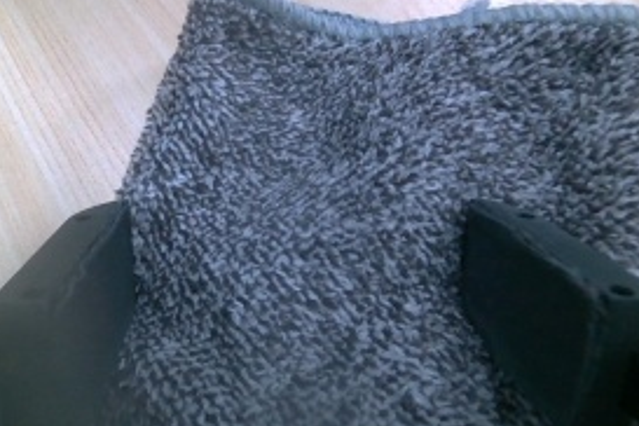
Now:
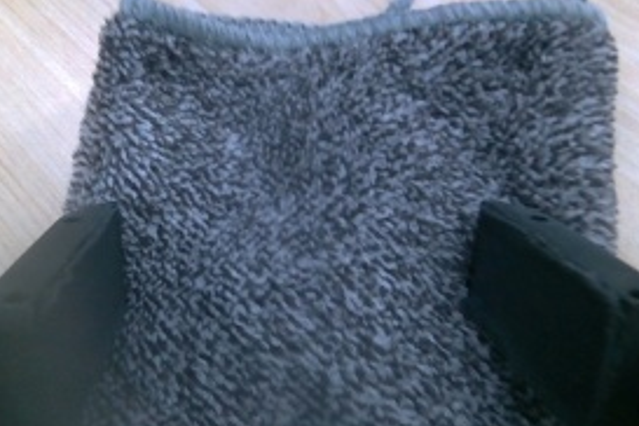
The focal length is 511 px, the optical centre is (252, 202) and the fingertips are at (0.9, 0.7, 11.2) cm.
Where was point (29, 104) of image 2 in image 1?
[121, 60]
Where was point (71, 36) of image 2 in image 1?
[168, 9]
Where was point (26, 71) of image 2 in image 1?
[123, 32]
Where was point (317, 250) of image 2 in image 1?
[364, 213]
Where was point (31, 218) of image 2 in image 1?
[107, 159]
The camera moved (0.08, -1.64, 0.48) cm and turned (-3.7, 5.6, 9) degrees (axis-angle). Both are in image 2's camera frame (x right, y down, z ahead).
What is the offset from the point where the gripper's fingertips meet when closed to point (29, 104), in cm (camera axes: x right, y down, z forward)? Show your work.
Match in image 1: (121, 60)
Lens distortion: small
With the camera's turn undone = (121, 60) rotated by (3.7, -5.6, -9) degrees = (39, 46)
Disparity in y = 46 − 104 = -58 px
Pixels from centre = 46 − 202 = -156 px
Depth = (focal length × move down − pixels from centre × move ahead) ÷ disparity = (511 × (-1.64) − (-156) × 0.48) ÷ (-58) = (-838.04 − (-74.88)) ÷ (-58) = -763.16 ÷ (-58) = 13.2 cm
Right of the camera = (x − centre x) × depth ÷ focal length = (29 − 252) × 13.2 ÷ 511 = -5.8 cm
Down from the camera = (y − centre y) × depth ÷ focal length = (104 − 202) × 13.2 ÷ 511 = -2.5 cm
From the fingertips = (right, down, depth) − fingertips = (-5.8, -2.5, 13.2) − (0.9, 0.7, 11.2) = (-6.7, -3.2, 2.0) cm
Would the fingertips close on that exact spot? no
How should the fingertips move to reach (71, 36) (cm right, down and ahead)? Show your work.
Match in image 1: (168, 9)
Lens distortion: small
With the camera's turn undone = (168, 9) rotated by (3.7, -5.6, -9) degrees = (79, -14)
Disparity in y = -14 − 36 = -50 px
Pixels from centre = -14 − 202 = -216 px
Depth = (focal length × move down − pixels from centre × move ahead) ÷ disparity = (511 × (-1.64) − (-216) × 0.48) ÷ (-50) = (-838.04 − (-103.68)) ÷ (-50) = -734.36 ÷ (-50) = 14.7 cm
Right of the camera = (x − centre x) × depth ÷ focal length = (71 − 252) × 14.7 ÷ 511 = -5.2 cm
Down from the camera = (y − centre y) × depth ÷ focal length = (36 − 202) × 14.7 ÷ 511 = -4.8 cm
From the fingertips = (right, down, depth) − fingertips = (-5.2, -4.8, 14.7) − (0.9, 0.7, 11.2) = (-6.1, -5.5, 3.5) cm
Would the fingertips close on that exact spot? no
